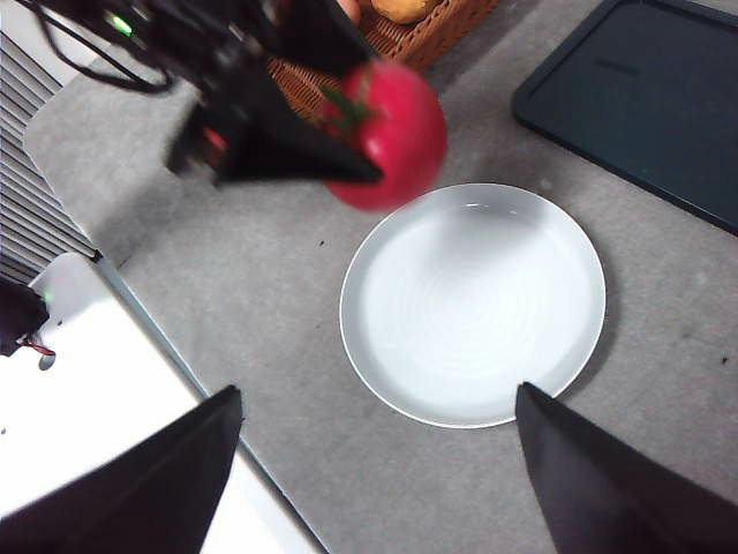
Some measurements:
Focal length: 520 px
what correction lines the end effector up with the tomato at pixel column 398, row 132? horizontal and vertical
A: right by 0.3 inches, then up by 1.8 inches
B: right by 0.3 inches, then down by 1.8 inches

A

can u tell if the white plate at pixel column 473, row 294 is left or right of gripper
A: right
B: left

A

In the direction the gripper is pointing, how far off is the tomato at pixel column 398, row 132?
A: 0.9 inches
B: 3.1 inches
C: 1.6 inches
D: 5.8 inches

D

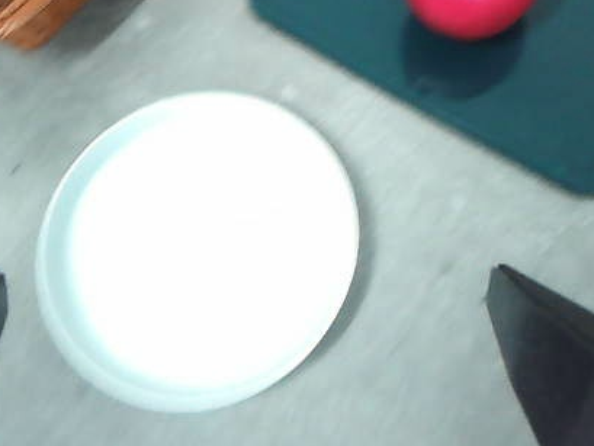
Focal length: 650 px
can u tell if the white plate at pixel column 198, row 241 is left or right of gripper
A: left
B: right

A

In the direction the gripper is pointing, how far off is the white plate at pixel column 198, row 241?
A: 16.6 inches
B: 9.3 inches

B

